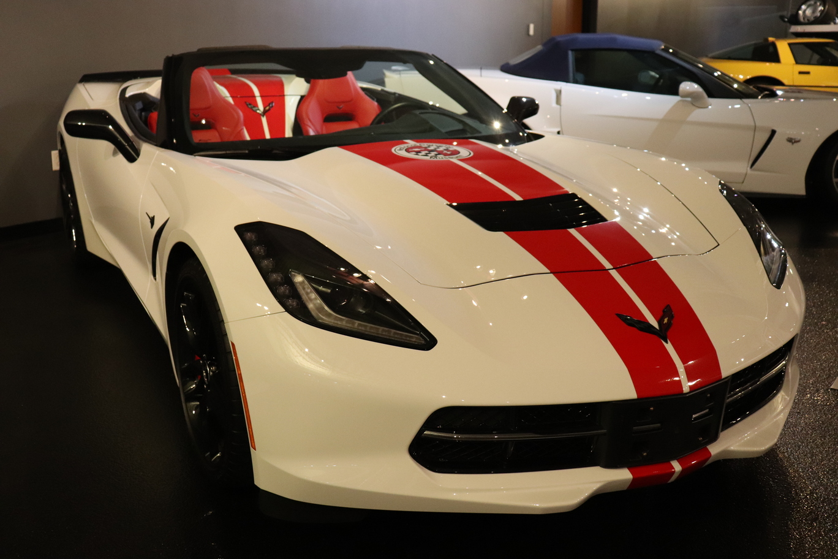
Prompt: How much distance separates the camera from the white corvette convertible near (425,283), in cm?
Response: ~342 cm

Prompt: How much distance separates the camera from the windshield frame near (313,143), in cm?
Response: ~463 cm

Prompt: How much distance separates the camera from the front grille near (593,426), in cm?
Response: ~321 cm

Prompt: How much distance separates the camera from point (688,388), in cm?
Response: ~322 cm

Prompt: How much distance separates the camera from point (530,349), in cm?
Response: ~321 cm

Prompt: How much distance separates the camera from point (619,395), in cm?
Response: ~316 cm

